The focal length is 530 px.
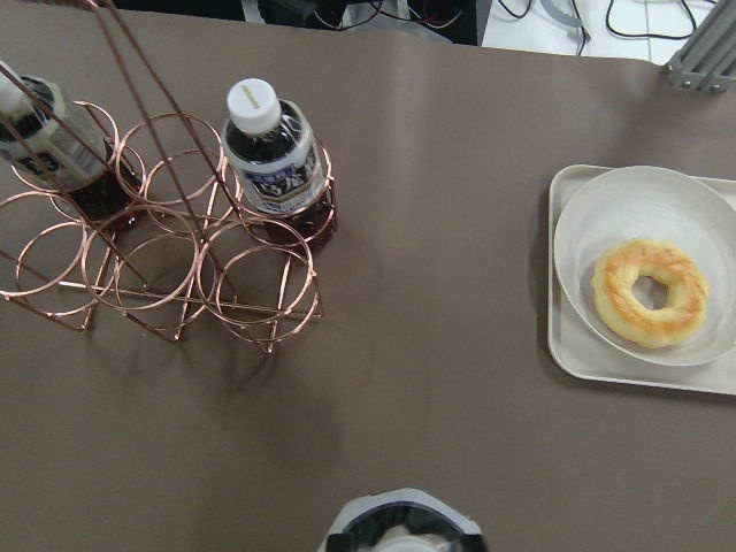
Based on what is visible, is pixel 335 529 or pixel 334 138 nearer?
pixel 335 529

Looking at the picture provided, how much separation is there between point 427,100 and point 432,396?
1.048 feet

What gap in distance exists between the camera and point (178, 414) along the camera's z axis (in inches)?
18.55

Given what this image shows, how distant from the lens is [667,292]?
50.0cm

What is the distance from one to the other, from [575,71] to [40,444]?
0.655 m

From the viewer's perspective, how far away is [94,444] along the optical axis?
1.515 ft

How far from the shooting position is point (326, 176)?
0.425 m

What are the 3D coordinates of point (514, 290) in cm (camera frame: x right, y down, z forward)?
(14.0, 1.1, 51.3)

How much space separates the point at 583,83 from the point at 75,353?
0.593 m

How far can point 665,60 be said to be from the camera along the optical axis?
0.738 meters

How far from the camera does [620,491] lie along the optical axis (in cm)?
45.4

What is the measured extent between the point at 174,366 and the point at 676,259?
0.469 metres

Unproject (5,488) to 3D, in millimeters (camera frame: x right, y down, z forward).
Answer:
(-307, 177, 449)

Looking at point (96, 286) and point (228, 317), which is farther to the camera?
point (96, 286)

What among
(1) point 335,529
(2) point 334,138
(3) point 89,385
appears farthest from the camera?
(2) point 334,138

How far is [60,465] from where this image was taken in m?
0.456

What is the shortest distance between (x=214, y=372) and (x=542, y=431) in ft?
0.972

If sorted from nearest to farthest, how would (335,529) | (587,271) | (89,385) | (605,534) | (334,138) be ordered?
(335,529) → (605,534) → (89,385) → (587,271) → (334,138)

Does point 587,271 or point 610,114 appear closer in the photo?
point 587,271

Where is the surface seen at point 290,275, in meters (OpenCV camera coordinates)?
(-0.075, -0.004, 0.516)

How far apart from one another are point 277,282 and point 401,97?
24.9 cm

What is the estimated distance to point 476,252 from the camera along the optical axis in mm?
526

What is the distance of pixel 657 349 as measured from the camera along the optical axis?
1.599 ft
